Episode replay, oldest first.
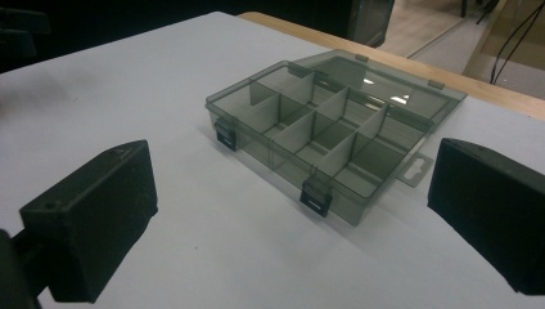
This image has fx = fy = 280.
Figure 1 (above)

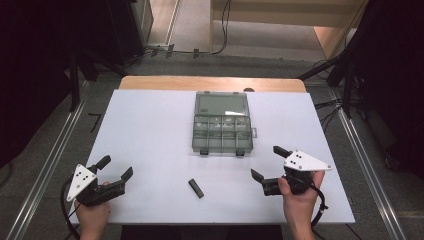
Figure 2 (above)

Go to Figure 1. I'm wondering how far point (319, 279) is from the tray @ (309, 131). 0.146 m
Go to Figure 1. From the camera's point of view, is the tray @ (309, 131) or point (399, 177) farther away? the tray @ (309, 131)
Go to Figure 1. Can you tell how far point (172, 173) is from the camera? 0.276 m
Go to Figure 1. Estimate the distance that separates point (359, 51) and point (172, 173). 0.422 m
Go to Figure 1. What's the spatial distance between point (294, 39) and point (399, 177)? 0.370 m
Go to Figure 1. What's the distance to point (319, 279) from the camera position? 0.200 m
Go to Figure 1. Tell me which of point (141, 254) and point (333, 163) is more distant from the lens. point (333, 163)
